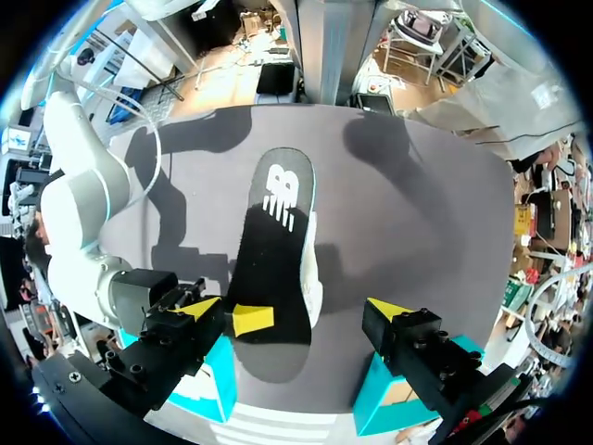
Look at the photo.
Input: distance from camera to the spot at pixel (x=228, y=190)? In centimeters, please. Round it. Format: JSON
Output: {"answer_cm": 46}
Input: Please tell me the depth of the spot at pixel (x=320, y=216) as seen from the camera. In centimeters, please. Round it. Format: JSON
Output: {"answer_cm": 44}
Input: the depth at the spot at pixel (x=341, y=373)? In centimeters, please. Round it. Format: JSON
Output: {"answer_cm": 45}
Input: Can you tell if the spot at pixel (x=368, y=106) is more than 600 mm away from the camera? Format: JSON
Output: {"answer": true}
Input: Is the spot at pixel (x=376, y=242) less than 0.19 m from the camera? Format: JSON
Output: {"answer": false}
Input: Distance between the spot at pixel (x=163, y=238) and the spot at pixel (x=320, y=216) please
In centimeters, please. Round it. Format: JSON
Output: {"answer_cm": 45}
